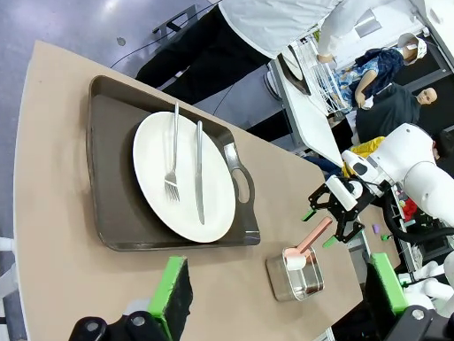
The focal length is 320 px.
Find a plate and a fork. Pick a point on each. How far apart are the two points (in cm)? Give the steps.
Plate: pixel (154, 135), depth ≈ 52.9 cm
Fork: pixel (172, 190), depth ≈ 52.6 cm
Gap in the image plane ≈ 10.0 cm
Depth gap = 52.9 - 52.6 = 0.3 cm
Straight-line distance = sqrt(gap in the image plane^2 + depth gap^2) = sqrt(10.0^2 + 0.3^2) = 10.0 cm
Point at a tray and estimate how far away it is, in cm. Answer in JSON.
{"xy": [128, 226], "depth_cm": 43.4}
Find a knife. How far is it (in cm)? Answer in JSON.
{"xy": [199, 124], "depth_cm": 64.1}
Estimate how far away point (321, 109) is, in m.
1.87
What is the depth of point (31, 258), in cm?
28.4
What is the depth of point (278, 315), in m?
0.66
